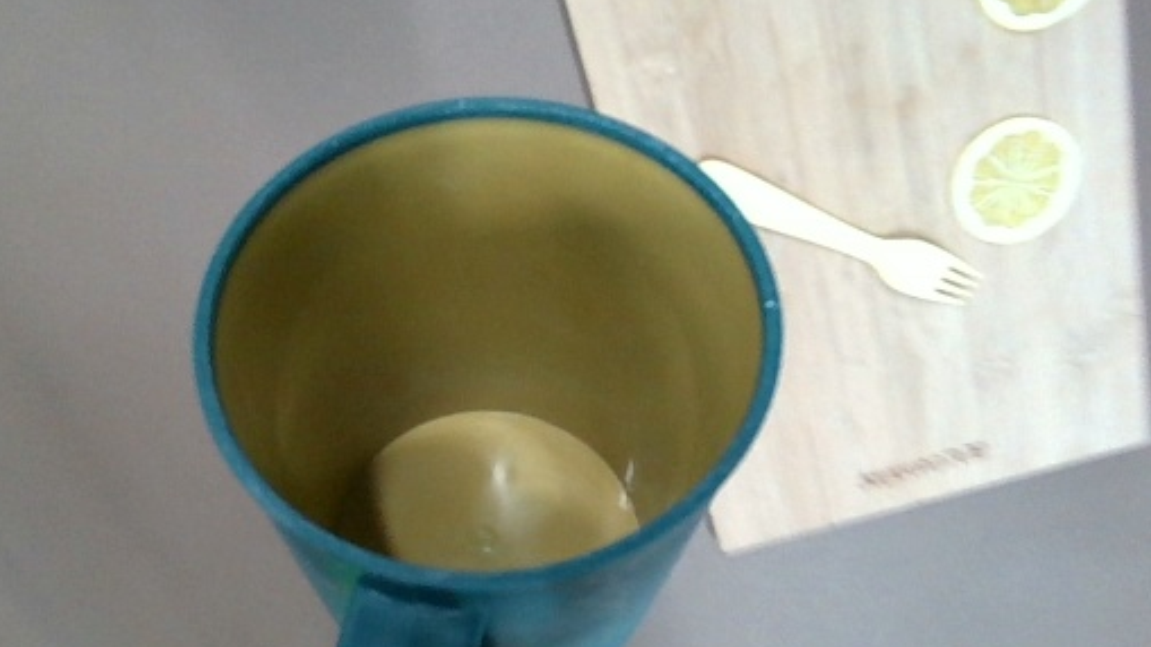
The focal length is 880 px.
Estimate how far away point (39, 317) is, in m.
0.499
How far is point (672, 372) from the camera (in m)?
0.161
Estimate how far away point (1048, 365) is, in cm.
46.8
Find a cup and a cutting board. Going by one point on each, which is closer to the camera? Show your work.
Cup: pixel (487, 333), depth ≈ 18.3 cm
Cutting board: pixel (783, 39), depth ≈ 41.1 cm
Comparison: 18.3 < 41.1
Closer to the camera: cup
